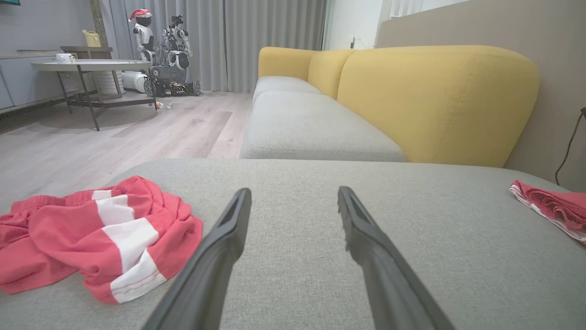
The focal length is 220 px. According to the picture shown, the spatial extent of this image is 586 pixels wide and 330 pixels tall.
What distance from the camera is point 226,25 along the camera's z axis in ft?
10.47

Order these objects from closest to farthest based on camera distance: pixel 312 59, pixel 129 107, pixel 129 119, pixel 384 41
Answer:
pixel 384 41
pixel 129 119
pixel 129 107
pixel 312 59

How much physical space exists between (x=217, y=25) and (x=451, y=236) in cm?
386.7

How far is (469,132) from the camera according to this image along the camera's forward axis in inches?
26.37

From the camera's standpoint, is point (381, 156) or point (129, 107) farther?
point (129, 107)

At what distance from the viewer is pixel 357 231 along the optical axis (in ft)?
0.26

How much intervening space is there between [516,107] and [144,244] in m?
0.97

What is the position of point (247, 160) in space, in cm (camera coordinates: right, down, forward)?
(-10.4, -3.3, 51.5)

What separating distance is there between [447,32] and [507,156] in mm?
706

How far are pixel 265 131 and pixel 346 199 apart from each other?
70.8 cm

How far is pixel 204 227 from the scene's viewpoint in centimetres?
29.8

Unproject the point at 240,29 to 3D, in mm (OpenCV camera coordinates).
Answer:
(-764, -2135, 3233)

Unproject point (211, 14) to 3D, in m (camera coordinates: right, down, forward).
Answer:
(-1.149, -2.277, 3.108)

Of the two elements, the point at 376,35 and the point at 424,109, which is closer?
the point at 424,109

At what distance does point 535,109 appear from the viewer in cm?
66.9

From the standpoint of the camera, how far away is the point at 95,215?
9.73 inches

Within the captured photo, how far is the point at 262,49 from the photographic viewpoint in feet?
8.87

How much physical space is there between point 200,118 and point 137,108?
75.6 centimetres

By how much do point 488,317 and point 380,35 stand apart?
1.98 meters

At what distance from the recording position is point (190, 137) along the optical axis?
1647 mm

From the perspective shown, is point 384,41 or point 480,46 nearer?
point 480,46

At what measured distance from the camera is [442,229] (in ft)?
1.06

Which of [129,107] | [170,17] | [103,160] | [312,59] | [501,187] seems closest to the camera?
[501,187]
